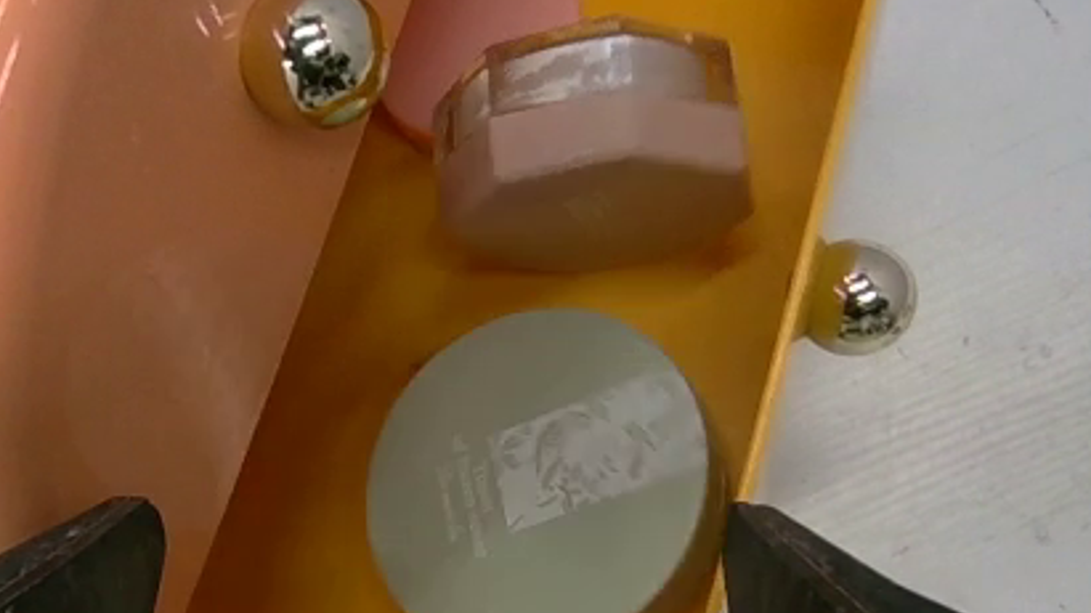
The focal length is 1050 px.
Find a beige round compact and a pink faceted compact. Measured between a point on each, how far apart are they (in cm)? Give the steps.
Beige round compact: at (548, 484), depth ≈ 20.7 cm
Pink faceted compact: at (593, 139), depth ≈ 19.7 cm
Gap in the image plane ≈ 6.6 cm
Depth gap = 20.7 - 19.7 = 1.0 cm
Straight-line distance = √(gap in the image plane² + depth gap²) = √(6.6² + 1.0²) = 6.7 cm
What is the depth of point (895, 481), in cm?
32.4
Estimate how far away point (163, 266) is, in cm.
15.3
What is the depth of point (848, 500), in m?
0.326
